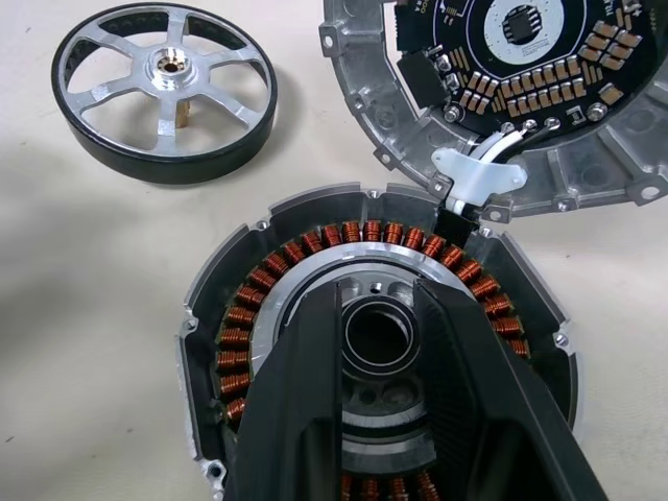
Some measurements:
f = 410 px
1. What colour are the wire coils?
Copper orange
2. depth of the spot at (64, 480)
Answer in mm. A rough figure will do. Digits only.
108
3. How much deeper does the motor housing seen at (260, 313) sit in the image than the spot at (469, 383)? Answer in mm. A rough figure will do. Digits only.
45
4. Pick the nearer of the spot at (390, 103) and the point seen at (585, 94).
point seen at (585, 94)
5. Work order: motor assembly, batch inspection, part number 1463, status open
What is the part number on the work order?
1463
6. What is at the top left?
It is a spoked metal wheel with a black rim, which looks like a motor's rotor.
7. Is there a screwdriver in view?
No, there isn't.
